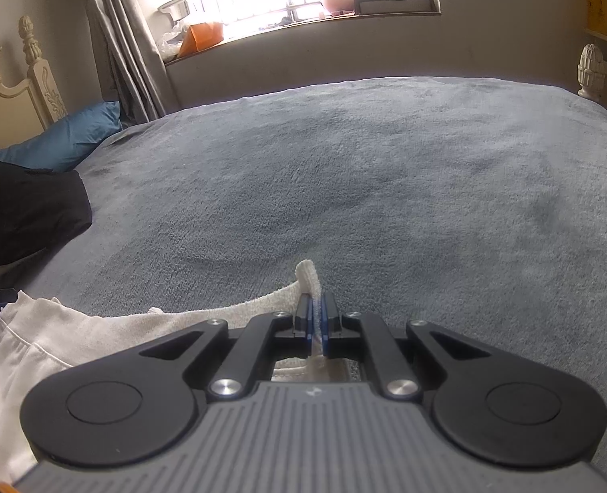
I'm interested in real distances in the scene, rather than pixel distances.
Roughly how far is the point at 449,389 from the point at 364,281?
14.3 cm

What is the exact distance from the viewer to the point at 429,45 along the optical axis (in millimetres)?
975

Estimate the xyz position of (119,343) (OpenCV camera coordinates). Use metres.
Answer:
(-0.134, 0.072, 0.181)

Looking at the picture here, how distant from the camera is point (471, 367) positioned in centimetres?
6.0

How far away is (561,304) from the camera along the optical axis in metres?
0.137

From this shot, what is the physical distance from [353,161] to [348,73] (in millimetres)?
1117

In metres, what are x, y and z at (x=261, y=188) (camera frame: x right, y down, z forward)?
(-0.045, -0.061, 0.312)

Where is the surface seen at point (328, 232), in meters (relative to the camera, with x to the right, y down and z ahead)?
(0.020, -0.012, 0.240)

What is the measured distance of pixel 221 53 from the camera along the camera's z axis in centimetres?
128.1

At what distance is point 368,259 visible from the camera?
0.210 m

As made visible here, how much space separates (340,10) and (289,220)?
1648mm

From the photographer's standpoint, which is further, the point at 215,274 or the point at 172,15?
the point at 172,15

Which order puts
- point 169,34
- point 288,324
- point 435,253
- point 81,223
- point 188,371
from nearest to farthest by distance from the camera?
point 188,371 < point 288,324 < point 435,253 < point 81,223 < point 169,34

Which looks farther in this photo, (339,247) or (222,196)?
(222,196)

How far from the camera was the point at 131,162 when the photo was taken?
0.525m

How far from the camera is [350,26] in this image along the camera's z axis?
1.029 m

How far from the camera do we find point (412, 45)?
99.8cm

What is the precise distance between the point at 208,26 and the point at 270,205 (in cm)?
168.1

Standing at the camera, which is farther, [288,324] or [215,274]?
[215,274]

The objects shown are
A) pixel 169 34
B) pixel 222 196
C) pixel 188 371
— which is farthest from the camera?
pixel 169 34

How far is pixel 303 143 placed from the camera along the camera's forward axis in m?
0.369

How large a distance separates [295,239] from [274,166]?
136 mm

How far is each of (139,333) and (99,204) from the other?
34.8 cm
